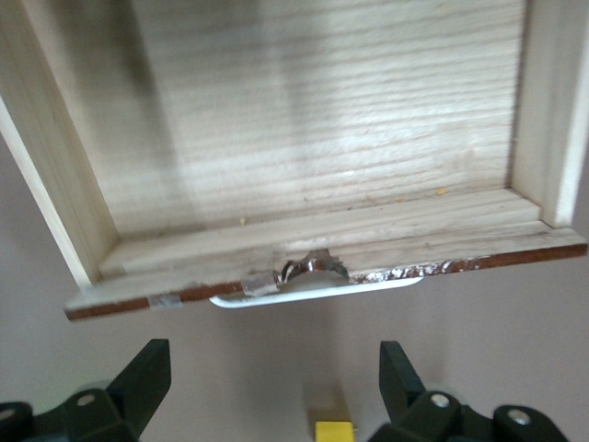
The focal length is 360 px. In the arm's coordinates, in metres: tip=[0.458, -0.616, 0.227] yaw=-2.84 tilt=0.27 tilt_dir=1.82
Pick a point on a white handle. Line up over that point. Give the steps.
White handle: pixel (314, 291)
Going straight down, the gripper lands at: (281, 291)
Gap right in the image ≈ 0.021 m
Gap up in the image ≈ -0.019 m
Image right, in the arm's axes = (cos(yaw), sin(yaw)) = (cos(-2.84), sin(-2.84)) = (-0.955, -0.297)
Image up, in the arm's axes = (-sin(yaw), cos(yaw)) = (0.297, -0.955)
Move = gap right · image right + gap up · image up = 0.021 · (-0.955, -0.297) + (-0.019) · (0.297, -0.955) = (-0.026, 0.012) m
Target = tip + move = (0.458, -0.616) + (-0.026, 0.012) = (0.432, -0.604) m
Distance to move = √((-0.026)² + 0.012²) = 0.029 m
Lined up already (within 0.02 m)? 0.029 ≥ 0.02, so no
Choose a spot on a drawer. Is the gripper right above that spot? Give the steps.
Drawer: pixel (304, 120)
Going straight down, the gripper lands at: (281, 291)
Gap right in the image ≈ 0.016 m
Gap up in the image ≈ 0.098 m
Image right, in the arm's axes = (cos(yaw), sin(yaw)) = (cos(-2.84), sin(-2.84)) = (-0.955, -0.297)
Image up, in the arm's axes = (-sin(yaw), cos(yaw)) = (0.297, -0.955)
Move = gap right · image right + gap up · image up = 0.016 · (-0.955, -0.297) + 0.098 · (0.297, -0.955) = (0.014, -0.098) m
Target = tip + move = (0.458, -0.616) + (0.014, -0.098) = (0.472, -0.714) m
Distance to move = √(0.014² + (-0.098)²) = 0.099 m
Lined up (within 0.02 m)? 0.099 ≥ 0.02, so no
